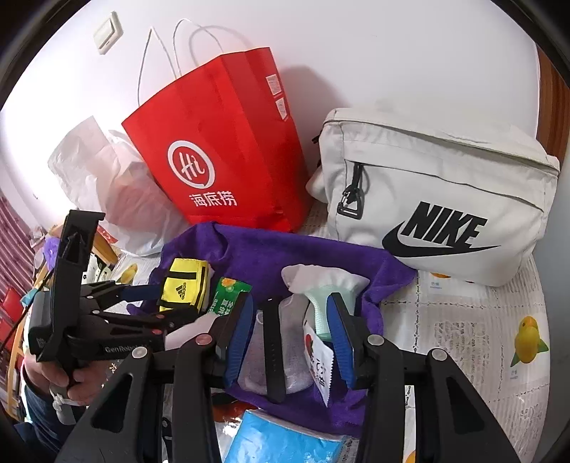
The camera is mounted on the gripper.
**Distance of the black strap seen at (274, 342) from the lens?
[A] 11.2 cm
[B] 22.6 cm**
B

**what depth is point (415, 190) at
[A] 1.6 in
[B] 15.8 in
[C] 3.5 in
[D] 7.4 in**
D

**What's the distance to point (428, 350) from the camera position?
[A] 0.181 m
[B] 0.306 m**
A

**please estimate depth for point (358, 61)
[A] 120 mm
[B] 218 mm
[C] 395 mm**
B

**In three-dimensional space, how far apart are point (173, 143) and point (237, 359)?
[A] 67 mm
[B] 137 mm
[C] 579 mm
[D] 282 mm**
D

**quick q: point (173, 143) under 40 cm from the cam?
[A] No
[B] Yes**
B

